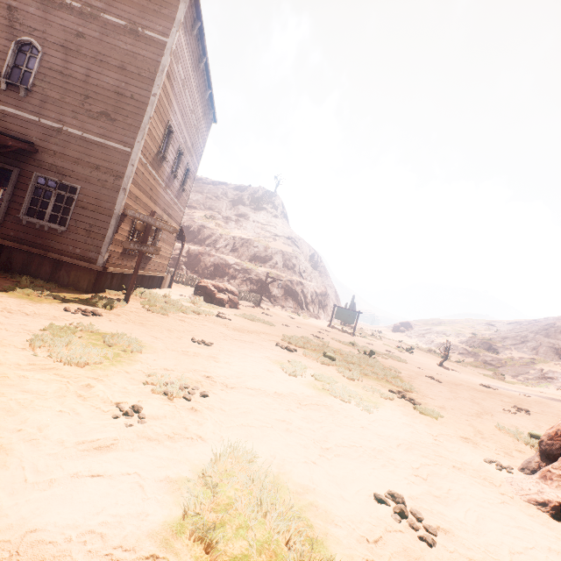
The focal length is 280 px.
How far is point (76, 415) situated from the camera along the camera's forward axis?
3.08 metres

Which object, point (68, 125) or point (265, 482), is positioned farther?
point (68, 125)

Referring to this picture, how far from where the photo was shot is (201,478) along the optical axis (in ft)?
8.59

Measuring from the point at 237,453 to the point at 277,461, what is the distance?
53 centimetres

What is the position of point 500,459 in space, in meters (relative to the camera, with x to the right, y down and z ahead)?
(4.24, 3.45, 5.40)

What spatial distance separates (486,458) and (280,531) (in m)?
4.81

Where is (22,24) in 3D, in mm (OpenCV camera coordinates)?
(-8225, -8169, 8938)

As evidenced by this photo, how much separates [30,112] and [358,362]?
14.2 metres

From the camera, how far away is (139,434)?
303cm

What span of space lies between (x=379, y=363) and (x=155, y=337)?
361 inches

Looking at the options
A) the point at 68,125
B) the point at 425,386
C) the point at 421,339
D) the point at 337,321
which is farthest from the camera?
the point at 421,339

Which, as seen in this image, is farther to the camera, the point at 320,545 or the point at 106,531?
the point at 320,545

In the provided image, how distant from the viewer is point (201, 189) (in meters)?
52.0

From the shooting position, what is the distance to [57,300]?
736 centimetres

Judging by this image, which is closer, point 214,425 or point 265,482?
point 265,482

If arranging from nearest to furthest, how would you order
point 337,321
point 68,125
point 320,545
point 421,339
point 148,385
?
point 320,545
point 148,385
point 68,125
point 337,321
point 421,339

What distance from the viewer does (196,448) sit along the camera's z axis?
3.07 m

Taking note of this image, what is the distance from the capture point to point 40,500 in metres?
2.00

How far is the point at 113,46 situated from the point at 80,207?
5.50m

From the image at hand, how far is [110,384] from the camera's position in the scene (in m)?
3.92

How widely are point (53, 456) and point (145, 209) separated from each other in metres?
10.5

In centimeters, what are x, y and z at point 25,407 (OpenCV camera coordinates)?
(-268, 133, 296)

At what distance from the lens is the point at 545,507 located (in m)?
3.85
